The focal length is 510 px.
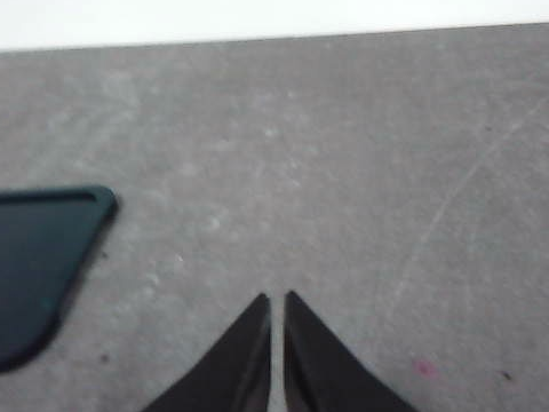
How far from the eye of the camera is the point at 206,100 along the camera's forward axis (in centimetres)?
53.3

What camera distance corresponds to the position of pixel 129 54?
0.68 metres

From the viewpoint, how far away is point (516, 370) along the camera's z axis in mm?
245

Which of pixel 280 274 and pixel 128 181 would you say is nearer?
pixel 280 274

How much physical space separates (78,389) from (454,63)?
0.49 metres

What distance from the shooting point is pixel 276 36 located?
2.238 ft

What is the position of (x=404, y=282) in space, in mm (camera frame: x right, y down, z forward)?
(74, 43, 297)

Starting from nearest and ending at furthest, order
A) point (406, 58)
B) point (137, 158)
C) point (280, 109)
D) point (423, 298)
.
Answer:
point (423, 298) < point (137, 158) < point (280, 109) < point (406, 58)

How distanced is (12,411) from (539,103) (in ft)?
1.54

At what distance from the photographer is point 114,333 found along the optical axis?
0.922ft

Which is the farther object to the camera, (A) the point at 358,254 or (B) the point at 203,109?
(B) the point at 203,109

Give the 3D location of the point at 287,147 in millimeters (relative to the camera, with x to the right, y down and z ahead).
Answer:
(11, -50, 438)

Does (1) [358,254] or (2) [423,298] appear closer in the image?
(2) [423,298]

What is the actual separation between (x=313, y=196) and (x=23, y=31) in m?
0.54

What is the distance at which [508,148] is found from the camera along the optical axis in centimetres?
41.1

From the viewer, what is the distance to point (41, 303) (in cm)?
29.5

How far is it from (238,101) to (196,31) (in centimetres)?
21.5

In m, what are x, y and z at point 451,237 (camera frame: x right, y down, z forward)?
(0.111, 0.020, 0.326)

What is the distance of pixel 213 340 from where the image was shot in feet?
0.89

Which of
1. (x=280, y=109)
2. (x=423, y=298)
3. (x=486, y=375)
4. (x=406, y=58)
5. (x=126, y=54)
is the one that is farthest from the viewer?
(x=126, y=54)

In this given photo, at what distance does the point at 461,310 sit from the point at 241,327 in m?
0.20

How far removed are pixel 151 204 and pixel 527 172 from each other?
27.8 centimetres

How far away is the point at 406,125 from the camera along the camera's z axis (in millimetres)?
455
